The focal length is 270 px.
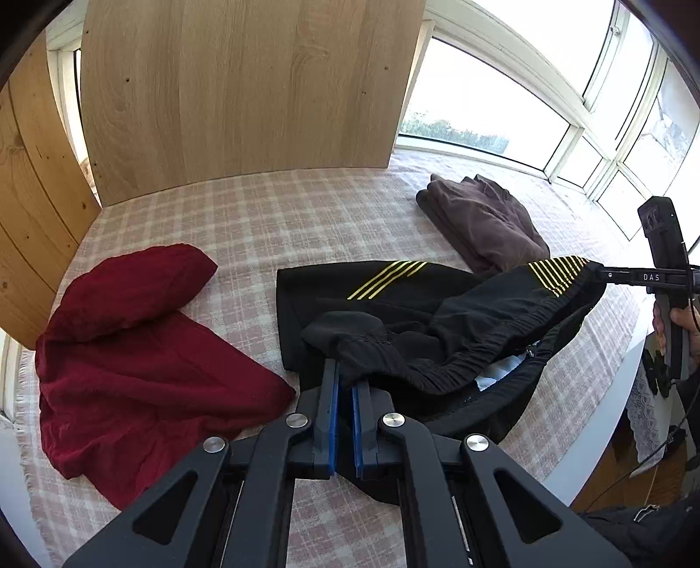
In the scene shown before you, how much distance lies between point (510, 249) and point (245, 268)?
14.64 inches

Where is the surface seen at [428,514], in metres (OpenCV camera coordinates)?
(0.018, 0.047, 0.041)

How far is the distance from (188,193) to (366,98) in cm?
32.9

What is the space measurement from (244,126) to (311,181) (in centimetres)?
14.6

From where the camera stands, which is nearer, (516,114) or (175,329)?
(175,329)

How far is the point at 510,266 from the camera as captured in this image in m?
0.349

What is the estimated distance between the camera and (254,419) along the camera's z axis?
188 mm

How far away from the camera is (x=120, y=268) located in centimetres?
19.6

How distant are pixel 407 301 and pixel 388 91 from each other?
371mm

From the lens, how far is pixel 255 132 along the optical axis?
35.2 centimetres

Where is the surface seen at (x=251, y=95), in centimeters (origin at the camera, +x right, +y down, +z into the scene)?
(-13.9, -30.3, 30.2)

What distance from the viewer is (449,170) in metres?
0.557

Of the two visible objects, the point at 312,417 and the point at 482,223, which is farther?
the point at 482,223

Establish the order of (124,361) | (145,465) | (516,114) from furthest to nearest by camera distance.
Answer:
1. (516,114)
2. (124,361)
3. (145,465)

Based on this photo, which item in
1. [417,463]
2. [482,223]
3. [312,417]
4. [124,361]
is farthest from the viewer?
[482,223]

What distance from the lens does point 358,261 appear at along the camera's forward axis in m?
0.290

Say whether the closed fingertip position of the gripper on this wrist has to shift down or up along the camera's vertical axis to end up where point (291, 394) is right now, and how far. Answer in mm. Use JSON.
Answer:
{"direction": "down", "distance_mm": 47}

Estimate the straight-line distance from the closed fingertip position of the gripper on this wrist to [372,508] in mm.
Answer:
147

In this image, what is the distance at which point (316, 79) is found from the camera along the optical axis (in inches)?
12.41

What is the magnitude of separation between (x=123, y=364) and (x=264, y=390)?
0.453 feet

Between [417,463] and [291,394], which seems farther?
[291,394]

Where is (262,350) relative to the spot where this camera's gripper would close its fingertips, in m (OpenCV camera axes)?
(-0.074, 0.015, 0.103)

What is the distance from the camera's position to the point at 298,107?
344 mm

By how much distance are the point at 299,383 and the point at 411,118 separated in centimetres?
63.1

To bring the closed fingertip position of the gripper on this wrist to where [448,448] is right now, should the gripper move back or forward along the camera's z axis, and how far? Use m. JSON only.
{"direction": "back", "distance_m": 0.063}

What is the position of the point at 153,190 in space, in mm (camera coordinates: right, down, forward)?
(-317, -175, 337)

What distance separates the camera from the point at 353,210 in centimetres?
37.6
